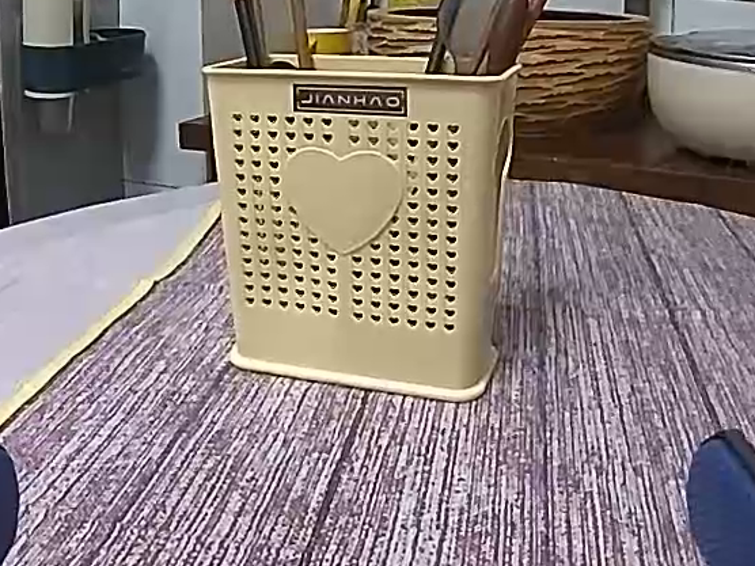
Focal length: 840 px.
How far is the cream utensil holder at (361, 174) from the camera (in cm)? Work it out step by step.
Physical size ~ 13.3 cm
Opposite edges: (223, 212), (500, 234)
Apparent size = sqrt((500 - 223)**2 + (234 - 212)**2) = 278 px
Distance = focal length * physical size / apparent size = 840 * 13.3 / 278 = 40.2 cm
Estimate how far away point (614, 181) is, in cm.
86.6
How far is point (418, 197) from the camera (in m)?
0.369
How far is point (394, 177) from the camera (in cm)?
37.0
